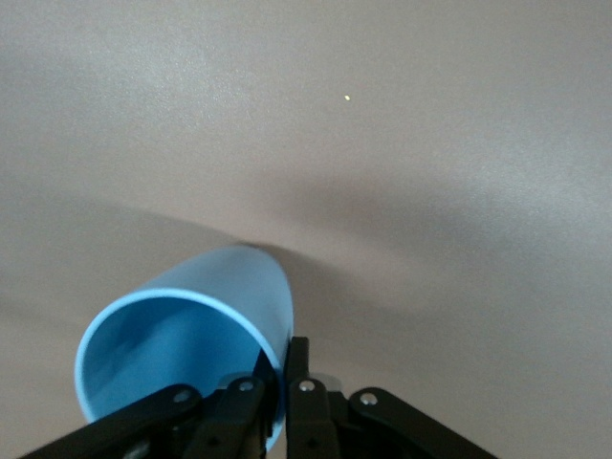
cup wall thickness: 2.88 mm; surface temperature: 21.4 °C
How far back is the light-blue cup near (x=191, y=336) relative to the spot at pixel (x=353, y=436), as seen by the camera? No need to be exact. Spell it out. three inches
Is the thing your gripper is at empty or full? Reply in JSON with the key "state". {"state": "empty"}
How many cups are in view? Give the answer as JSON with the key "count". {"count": 1}
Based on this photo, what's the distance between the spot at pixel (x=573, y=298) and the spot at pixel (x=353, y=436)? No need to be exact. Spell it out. eight inches
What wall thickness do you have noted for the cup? 2.88 mm
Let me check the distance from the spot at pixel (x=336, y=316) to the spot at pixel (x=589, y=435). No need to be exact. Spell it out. eight inches
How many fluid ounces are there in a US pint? 16 fluid ounces
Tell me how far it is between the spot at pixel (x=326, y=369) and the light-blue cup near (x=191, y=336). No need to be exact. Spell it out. four inches
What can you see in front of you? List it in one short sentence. I can see a light-blue cup, my black gripper, a plain greyish surface and a tiny pale speck on it.
